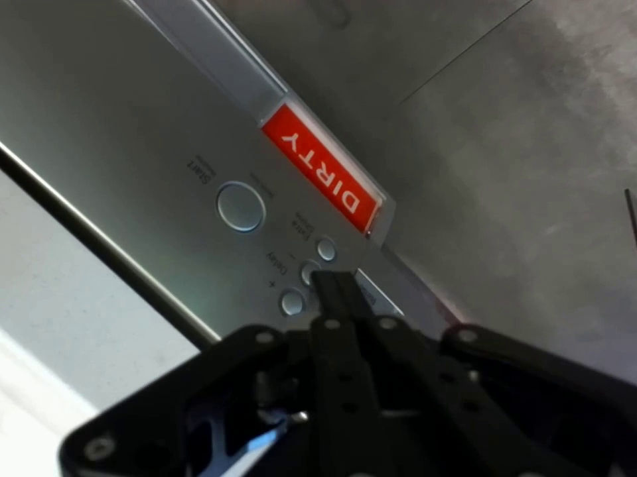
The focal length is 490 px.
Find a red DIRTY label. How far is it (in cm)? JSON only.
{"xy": [307, 153], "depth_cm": 25.0}
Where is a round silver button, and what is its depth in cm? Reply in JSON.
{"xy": [325, 246], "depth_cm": 21.5}
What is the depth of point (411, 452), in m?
0.086
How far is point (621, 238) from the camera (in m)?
0.870
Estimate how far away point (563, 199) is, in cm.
86.7
